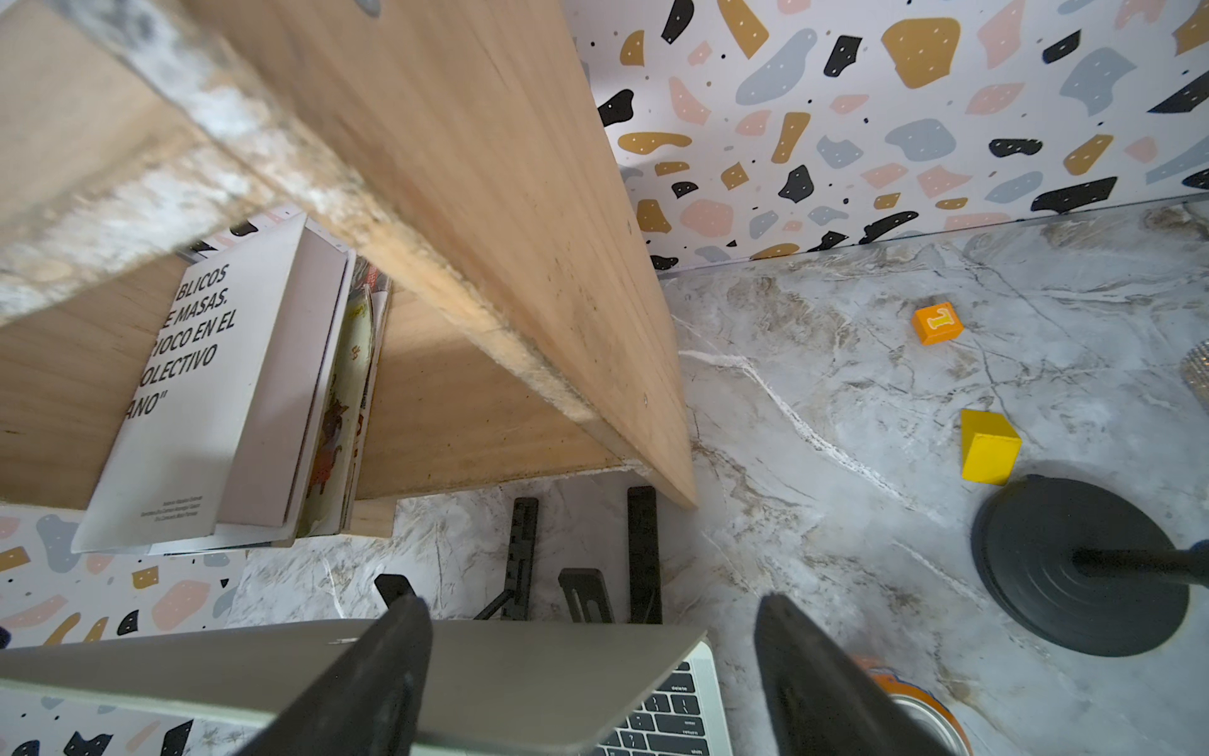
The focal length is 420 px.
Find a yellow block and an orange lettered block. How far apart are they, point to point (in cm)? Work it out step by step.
Yellow block: pixel (988, 434), depth ≈ 34.2 cm
Orange lettered block: pixel (938, 326), depth ≈ 39.1 cm
Difference in the image plane ≈ 8.6 cm
Depth difference = 39.1 - 34.2 = 4.9 cm
Straight-line distance = sqrt(difference in the image plane^2 + depth difference^2) = sqrt(8.6^2 + 4.9^2) = 9.9 cm
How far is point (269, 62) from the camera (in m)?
0.057
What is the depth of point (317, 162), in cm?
6.5
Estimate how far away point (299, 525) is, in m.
0.291
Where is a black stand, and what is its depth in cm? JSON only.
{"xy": [1085, 571], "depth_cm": 29.5}
